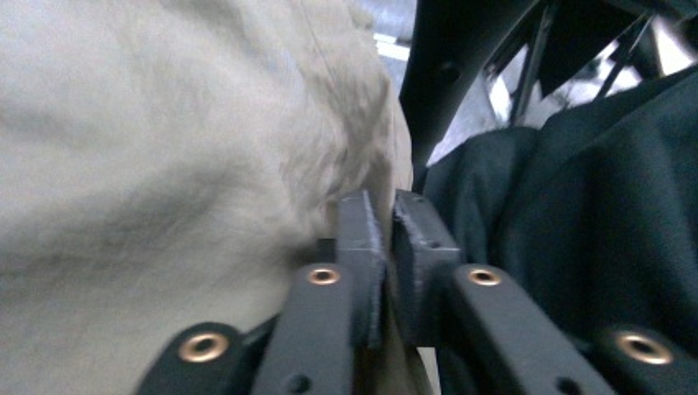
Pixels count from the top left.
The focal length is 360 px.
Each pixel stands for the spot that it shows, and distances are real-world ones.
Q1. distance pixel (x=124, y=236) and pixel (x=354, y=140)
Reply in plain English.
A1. Pixel (x=124, y=236) and pixel (x=354, y=140) are 8.9 centimeters apart.

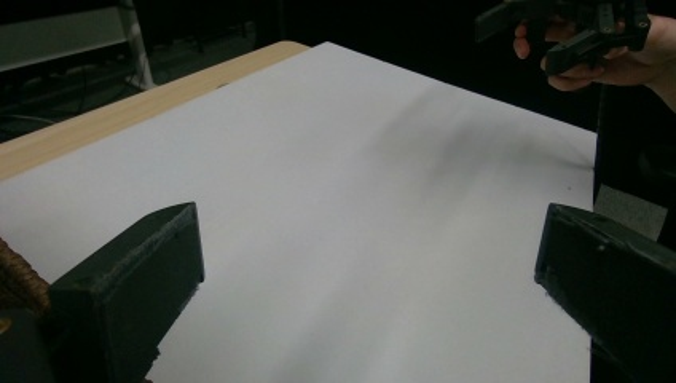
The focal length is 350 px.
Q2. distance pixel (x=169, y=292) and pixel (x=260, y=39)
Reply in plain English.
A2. Pixel (x=169, y=292) and pixel (x=260, y=39) are 174.1 centimeters apart.

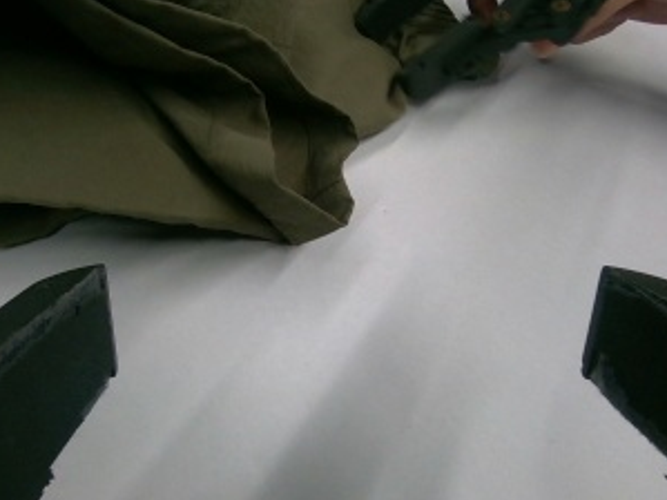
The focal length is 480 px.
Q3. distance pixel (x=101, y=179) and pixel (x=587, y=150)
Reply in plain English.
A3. Pixel (x=101, y=179) and pixel (x=587, y=150) are 23.9 centimeters apart.

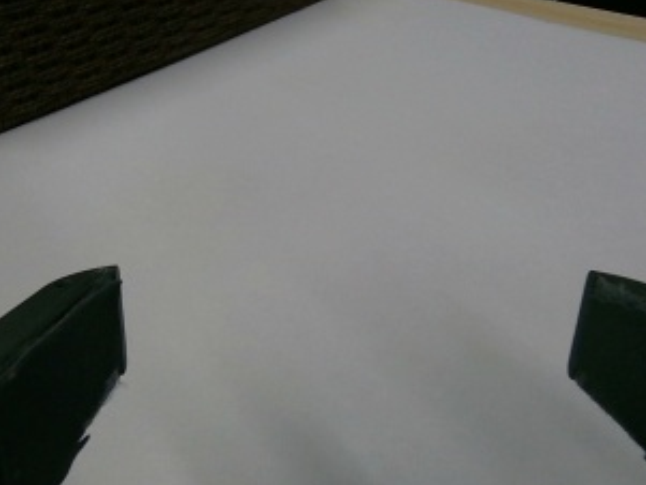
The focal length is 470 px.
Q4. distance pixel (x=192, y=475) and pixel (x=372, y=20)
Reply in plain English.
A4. Pixel (x=192, y=475) and pixel (x=372, y=20) are 40.0 centimeters apart.

